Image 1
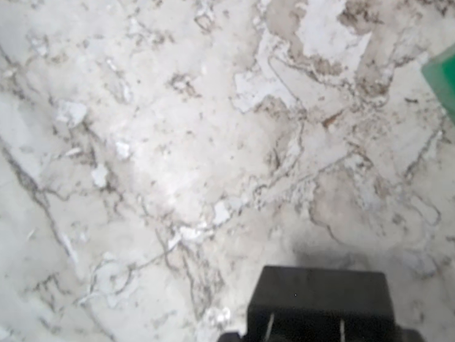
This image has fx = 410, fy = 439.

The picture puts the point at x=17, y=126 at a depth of 0.133 metres.
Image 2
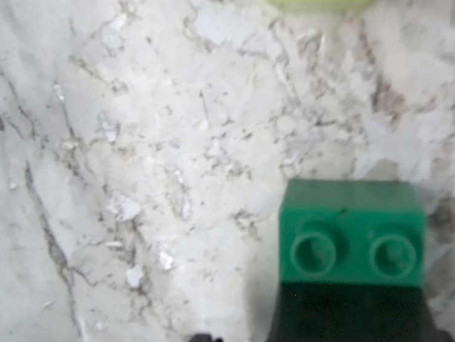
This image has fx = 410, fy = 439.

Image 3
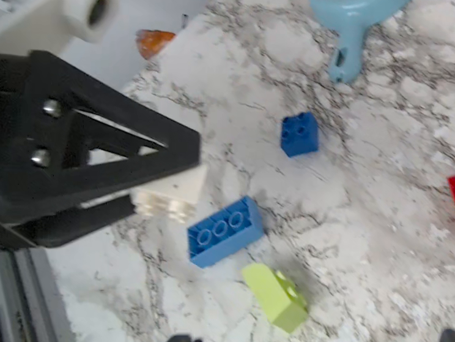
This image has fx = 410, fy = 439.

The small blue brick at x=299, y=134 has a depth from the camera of 0.374 metres.
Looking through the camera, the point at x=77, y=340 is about 0.431 metres away.
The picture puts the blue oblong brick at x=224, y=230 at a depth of 0.367 metres.
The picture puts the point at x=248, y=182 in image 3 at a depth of 0.407 metres.
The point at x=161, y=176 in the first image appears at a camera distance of 0.125 metres.
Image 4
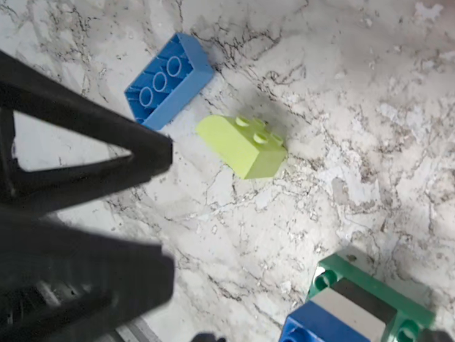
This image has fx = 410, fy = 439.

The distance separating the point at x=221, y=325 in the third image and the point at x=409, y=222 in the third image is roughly 0.168 metres.
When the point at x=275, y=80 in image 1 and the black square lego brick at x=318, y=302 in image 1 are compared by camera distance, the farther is the point at x=275, y=80 in image 1.
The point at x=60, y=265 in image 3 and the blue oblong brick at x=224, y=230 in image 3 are 0.222 metres apart.
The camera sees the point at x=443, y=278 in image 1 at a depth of 0.111 metres.
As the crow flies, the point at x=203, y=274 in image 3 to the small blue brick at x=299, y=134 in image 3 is 0.144 metres.
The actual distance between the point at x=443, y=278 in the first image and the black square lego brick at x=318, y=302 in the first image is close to 0.049 metres.
